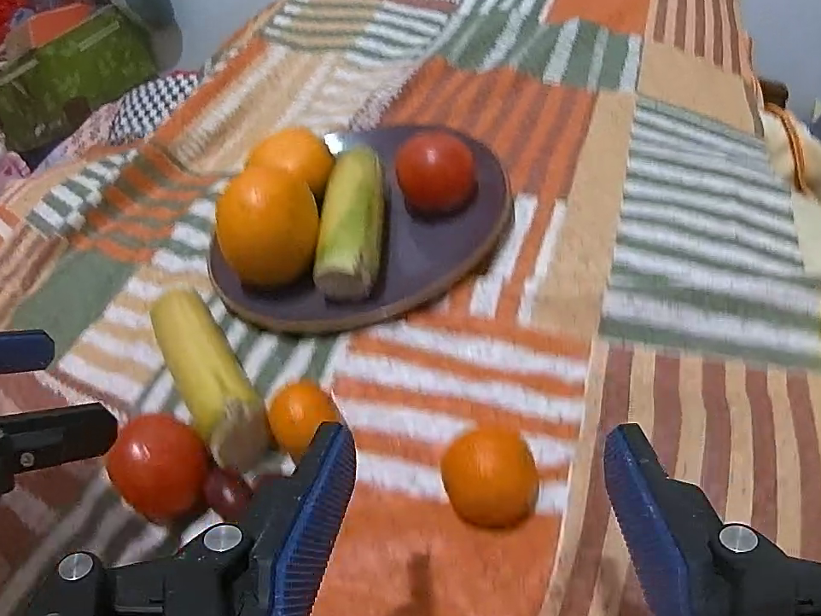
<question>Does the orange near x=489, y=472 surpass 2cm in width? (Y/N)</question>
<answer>Y</answer>
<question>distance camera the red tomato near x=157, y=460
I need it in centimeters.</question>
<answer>~17.8cm</answer>
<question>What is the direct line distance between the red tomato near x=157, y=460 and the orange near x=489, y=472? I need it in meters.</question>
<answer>~0.133m</answer>
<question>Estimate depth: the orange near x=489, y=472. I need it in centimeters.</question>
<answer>~17.7cm</answer>
